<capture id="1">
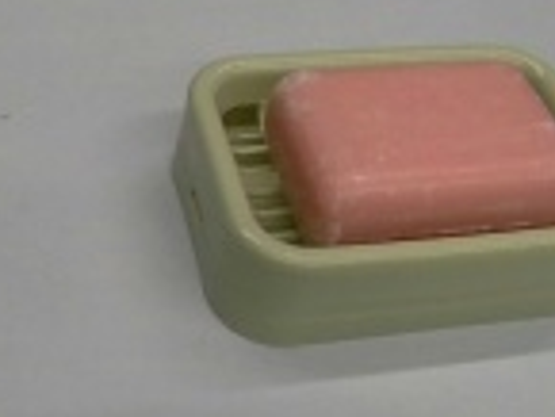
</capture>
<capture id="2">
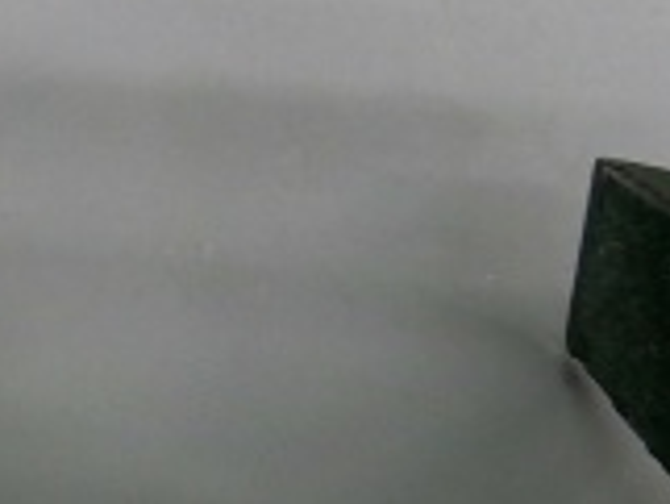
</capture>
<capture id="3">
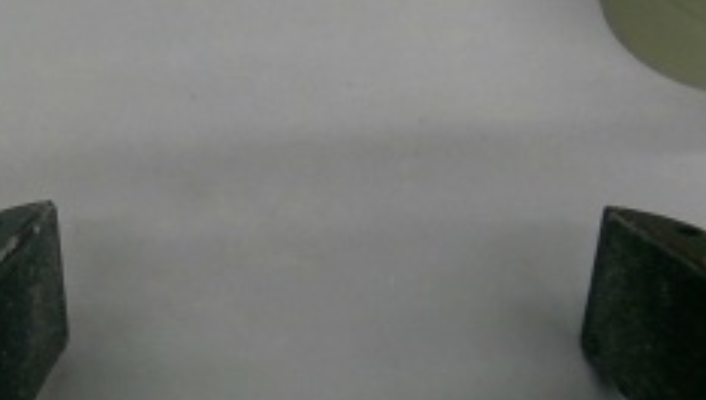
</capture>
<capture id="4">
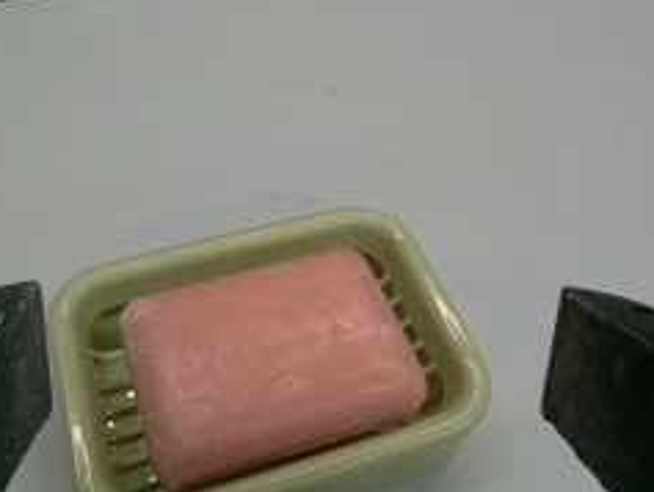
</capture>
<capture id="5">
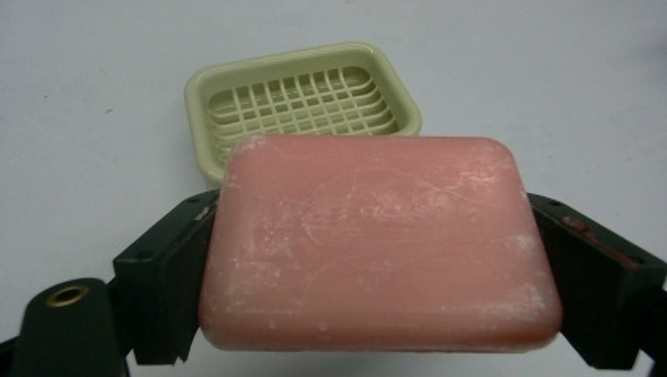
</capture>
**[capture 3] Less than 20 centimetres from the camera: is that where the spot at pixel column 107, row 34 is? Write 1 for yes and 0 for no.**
1

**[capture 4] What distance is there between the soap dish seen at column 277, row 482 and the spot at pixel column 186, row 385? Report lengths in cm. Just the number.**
3.5

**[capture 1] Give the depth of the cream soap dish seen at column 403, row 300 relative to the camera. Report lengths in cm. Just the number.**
23.0

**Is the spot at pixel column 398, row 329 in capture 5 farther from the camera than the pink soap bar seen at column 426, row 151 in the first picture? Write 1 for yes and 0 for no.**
0

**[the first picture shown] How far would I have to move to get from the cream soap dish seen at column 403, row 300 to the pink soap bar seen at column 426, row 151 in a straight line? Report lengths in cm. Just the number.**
4.0

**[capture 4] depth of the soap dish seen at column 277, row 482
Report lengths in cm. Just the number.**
15.3

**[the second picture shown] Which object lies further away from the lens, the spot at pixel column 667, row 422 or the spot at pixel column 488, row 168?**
spot at pixel column 488, row 168

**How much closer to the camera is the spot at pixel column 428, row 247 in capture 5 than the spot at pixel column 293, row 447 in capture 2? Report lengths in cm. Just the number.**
3.4

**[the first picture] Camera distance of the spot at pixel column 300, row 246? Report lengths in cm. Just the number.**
21.3

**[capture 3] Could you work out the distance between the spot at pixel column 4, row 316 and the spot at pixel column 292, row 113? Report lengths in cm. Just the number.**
6.6

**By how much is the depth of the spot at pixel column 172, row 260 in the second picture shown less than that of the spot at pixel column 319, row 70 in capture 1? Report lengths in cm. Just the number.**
15.9

